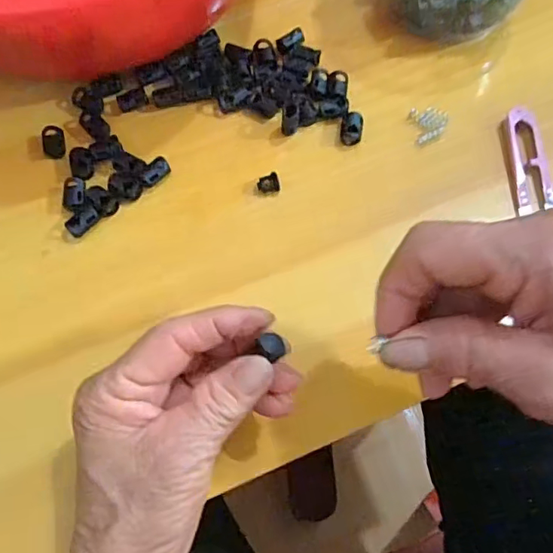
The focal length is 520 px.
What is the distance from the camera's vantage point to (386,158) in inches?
13.19

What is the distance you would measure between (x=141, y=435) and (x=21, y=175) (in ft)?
0.689

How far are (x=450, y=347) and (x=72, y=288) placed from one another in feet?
0.720

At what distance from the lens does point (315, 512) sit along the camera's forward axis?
27.28 inches

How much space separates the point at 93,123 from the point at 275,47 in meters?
0.135

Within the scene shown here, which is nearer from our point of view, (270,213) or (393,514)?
(270,213)

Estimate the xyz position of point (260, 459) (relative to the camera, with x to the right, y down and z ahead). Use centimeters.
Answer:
(-0.8, 9.5, 26.8)

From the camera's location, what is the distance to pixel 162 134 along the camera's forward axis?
342 millimetres

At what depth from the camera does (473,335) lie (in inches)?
7.33

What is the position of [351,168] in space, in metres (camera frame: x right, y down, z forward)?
(0.048, -0.069, 0.332)

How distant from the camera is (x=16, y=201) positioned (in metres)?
0.327

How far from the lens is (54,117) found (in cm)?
34.7

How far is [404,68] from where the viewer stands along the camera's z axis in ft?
1.182

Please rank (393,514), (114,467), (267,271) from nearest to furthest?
(114,467) < (267,271) < (393,514)

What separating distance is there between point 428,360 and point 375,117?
0.677 ft

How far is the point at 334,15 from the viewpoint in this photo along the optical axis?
1.245ft

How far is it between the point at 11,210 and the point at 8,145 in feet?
0.166

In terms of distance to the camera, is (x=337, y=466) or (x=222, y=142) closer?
(x=222, y=142)

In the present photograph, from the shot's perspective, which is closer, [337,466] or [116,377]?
[116,377]

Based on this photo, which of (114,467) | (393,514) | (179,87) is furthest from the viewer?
(393,514)

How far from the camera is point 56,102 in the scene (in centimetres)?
35.2

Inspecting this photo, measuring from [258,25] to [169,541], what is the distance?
0.333m

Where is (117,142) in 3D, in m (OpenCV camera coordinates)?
(-0.103, -0.088, 0.337)
